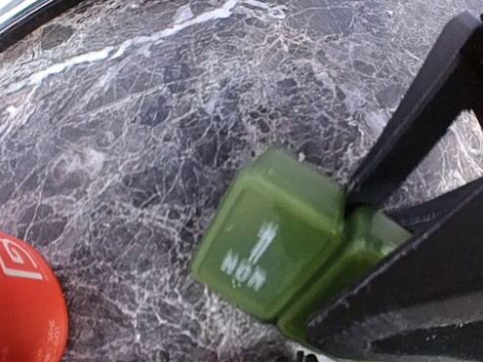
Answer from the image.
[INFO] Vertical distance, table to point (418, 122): 50 mm
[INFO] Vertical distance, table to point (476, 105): 59 mm
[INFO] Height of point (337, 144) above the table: 0 mm
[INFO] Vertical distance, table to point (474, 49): 68 mm
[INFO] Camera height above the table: 106 mm
